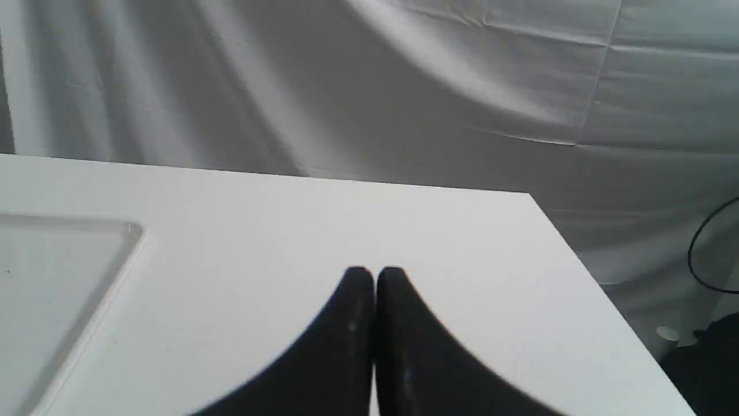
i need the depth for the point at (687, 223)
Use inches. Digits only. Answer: 46.2
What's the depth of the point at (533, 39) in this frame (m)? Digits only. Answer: 0.957
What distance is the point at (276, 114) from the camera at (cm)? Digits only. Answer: 94.7
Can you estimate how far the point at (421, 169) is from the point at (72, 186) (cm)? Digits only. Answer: 64.1
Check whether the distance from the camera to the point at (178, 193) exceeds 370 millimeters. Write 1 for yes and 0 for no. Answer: 1
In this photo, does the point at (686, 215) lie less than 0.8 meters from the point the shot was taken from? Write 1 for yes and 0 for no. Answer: 0
